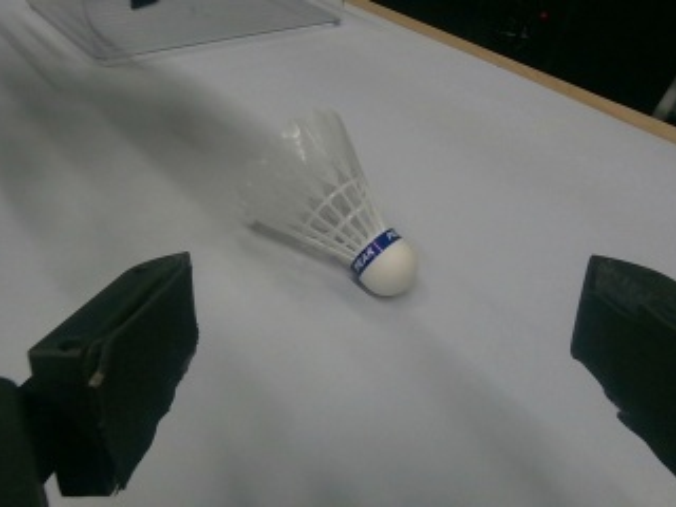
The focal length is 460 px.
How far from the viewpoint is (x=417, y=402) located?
16.6 centimetres

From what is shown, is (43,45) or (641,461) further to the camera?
(43,45)

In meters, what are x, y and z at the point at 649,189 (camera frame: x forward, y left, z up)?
(0.295, -0.201, 0.042)

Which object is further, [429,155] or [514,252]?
[429,155]

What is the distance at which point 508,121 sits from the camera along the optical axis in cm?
34.2

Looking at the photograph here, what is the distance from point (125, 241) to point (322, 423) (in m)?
0.121

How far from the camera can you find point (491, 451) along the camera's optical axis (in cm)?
15.7

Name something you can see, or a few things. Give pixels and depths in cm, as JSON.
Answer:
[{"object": "shuttlecock", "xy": [334, 212], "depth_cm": 18.4}]

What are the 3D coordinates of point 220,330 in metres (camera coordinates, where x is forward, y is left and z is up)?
(0.179, 0.046, -0.030)

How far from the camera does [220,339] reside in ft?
0.578

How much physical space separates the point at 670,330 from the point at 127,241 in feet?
0.660

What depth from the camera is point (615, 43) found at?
1.227m

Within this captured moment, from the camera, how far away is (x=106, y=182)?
0.236m

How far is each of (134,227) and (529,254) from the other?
0.195 m

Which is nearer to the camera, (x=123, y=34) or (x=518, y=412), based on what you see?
(x=518, y=412)

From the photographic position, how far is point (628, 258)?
0.795ft

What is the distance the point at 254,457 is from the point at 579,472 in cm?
10.9

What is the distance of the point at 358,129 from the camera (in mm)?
307
